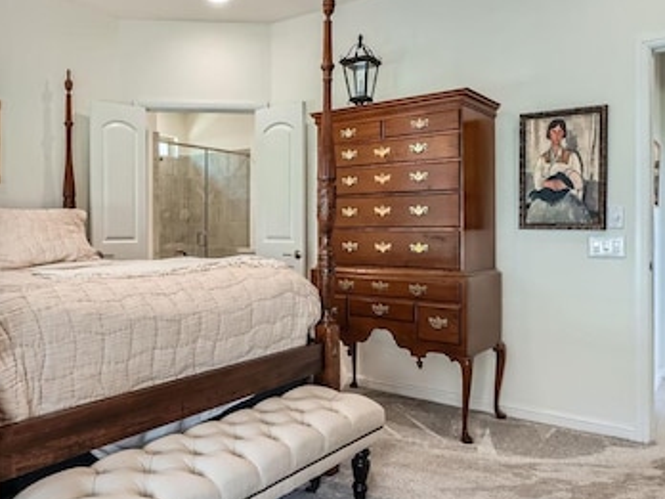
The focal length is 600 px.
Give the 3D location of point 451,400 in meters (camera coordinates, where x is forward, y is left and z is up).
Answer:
(4.18, -0.76, -1.00)

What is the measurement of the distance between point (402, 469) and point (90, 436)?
5.50 feet

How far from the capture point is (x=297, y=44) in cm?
469

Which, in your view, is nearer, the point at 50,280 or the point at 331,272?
the point at 50,280

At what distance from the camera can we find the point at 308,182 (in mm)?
4704

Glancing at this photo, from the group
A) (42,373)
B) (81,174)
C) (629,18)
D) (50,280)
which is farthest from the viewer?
(81,174)

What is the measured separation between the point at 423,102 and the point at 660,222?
8.42 feet

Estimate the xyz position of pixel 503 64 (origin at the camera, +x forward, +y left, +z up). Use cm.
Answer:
(394, -105, 117)

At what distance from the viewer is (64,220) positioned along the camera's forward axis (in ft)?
11.7

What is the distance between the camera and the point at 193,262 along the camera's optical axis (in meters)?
2.79

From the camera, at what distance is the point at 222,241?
22.2 ft

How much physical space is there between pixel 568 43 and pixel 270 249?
2.45 meters

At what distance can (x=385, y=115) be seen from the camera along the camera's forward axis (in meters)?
3.78

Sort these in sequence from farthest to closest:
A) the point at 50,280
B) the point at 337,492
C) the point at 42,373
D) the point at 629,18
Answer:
the point at 629,18 → the point at 337,492 → the point at 50,280 → the point at 42,373

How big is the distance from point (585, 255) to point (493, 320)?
63 centimetres

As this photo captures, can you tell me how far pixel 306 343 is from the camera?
114 inches

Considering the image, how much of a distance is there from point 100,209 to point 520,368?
3005 millimetres

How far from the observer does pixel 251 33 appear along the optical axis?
4.74m

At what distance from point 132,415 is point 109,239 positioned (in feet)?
8.12

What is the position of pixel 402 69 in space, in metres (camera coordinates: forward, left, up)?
(4.29, -0.47, 1.26)

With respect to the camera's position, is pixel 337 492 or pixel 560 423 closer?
pixel 337 492

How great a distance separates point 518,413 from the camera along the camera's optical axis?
3948 millimetres

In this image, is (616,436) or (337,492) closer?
(337,492)
